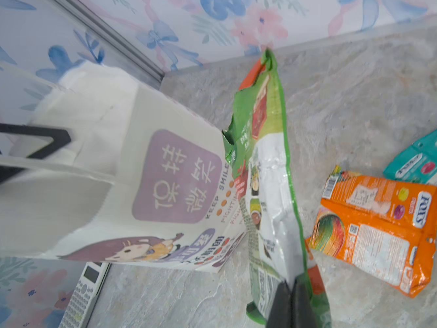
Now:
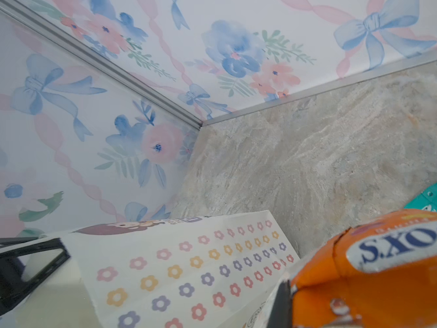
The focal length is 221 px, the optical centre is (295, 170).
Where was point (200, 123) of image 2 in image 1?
[162, 74]
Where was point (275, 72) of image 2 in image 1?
[262, 20]
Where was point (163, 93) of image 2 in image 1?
[117, 28]
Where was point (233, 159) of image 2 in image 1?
[207, 113]
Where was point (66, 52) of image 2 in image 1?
out of view
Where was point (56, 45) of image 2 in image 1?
out of view
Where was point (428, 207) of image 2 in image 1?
[419, 155]
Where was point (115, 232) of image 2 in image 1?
moved
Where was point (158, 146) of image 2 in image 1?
hidden
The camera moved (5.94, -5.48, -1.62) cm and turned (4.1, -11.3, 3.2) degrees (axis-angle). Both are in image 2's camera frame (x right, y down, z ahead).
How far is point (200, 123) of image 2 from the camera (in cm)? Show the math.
Same point in image 1: (162, 74)
Lens distortion: small, but non-square pixels can throw off triangulation
Estimated depth ~ 85.4 cm
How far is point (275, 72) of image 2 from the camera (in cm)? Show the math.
Same point in image 1: (262, 20)
Lens distortion: small, but non-square pixels can throw off triangulation
Estimated depth ~ 55.0 cm
